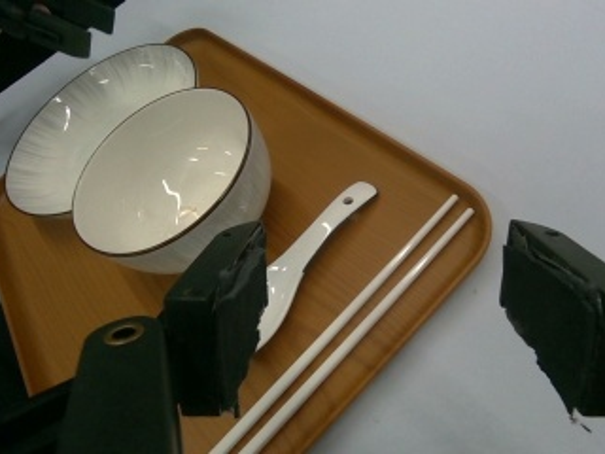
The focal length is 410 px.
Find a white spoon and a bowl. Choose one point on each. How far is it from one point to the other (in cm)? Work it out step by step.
White spoon: pixel (286, 269), depth: about 23.1 cm
Bowl: pixel (146, 70), depth: about 37.0 cm
Difference across the image: about 22.2 cm
Depth difference = 37.0 - 23.1 = 13.9 cm
Straight-line distance = sqrt(difference across the image^2 + depth difference^2) = sqrt(22.2^2 + 13.9^2) = 26.2 cm
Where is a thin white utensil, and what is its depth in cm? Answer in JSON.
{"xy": [235, 434], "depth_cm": 20.4}
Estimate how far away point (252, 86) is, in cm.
34.4
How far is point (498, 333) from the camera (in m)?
0.199
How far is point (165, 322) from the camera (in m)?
0.069
